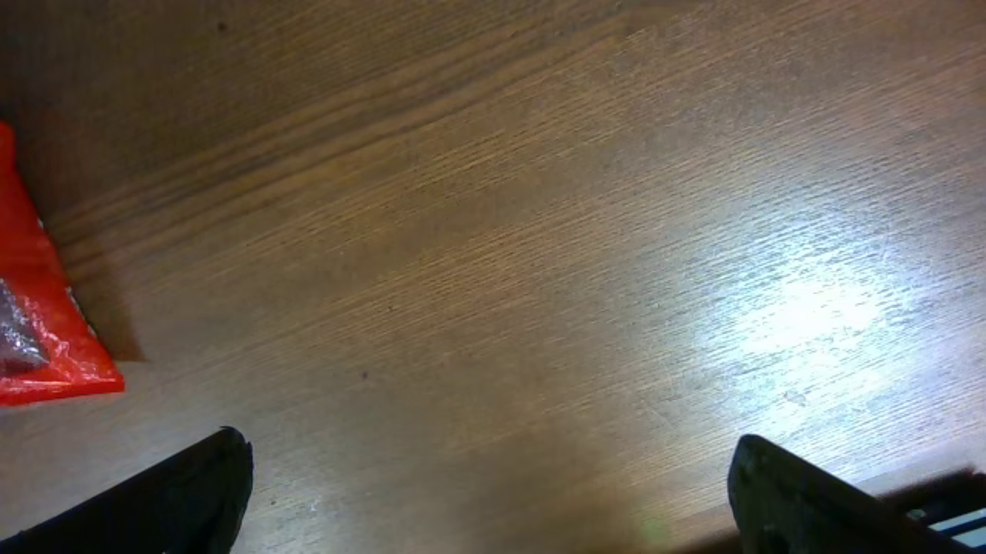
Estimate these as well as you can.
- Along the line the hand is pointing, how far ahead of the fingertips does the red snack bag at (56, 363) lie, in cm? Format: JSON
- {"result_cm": 15.6}
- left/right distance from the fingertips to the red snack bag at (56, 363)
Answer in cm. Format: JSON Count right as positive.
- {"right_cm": -24.2}
